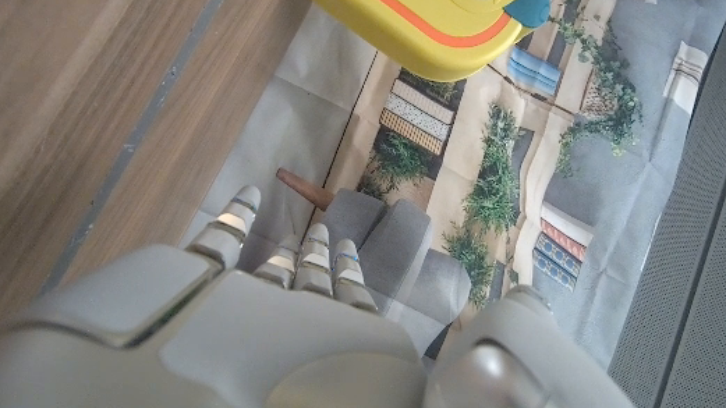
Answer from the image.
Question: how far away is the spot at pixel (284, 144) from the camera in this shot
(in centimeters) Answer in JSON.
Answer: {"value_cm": 54.8}

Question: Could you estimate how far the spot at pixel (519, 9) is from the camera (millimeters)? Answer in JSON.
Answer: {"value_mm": 410}

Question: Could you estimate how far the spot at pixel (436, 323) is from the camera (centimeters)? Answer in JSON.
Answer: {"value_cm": 55.2}

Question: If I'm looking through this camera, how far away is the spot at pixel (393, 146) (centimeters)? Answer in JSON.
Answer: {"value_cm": 56.2}

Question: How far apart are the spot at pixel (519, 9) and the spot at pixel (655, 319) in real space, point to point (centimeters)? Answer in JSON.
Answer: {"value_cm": 130.7}

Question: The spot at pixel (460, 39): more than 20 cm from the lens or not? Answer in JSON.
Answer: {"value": true}

